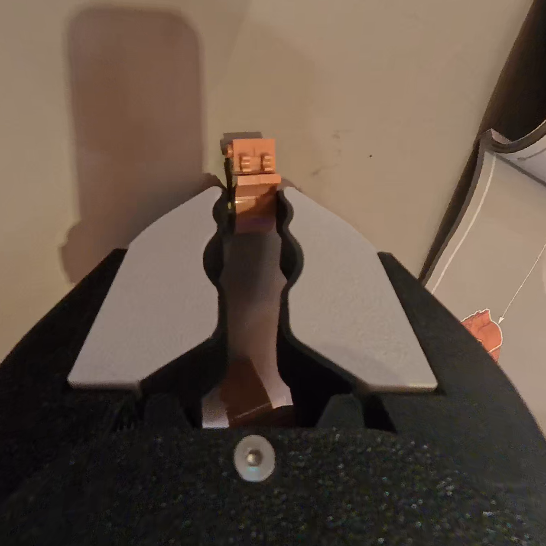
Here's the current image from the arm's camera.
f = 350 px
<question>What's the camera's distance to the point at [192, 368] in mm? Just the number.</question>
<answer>72</answer>
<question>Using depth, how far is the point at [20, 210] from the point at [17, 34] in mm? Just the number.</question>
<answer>62</answer>
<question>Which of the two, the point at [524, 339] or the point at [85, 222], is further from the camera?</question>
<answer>point at [524, 339]</answer>
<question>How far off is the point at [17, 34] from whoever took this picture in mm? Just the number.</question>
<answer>105</answer>
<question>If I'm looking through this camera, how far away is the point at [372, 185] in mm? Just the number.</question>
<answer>162</answer>
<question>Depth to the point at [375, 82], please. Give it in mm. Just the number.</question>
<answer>149</answer>
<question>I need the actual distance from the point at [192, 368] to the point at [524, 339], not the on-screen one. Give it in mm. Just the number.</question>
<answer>210</answer>
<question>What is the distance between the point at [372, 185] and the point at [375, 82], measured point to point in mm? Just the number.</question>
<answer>47</answer>
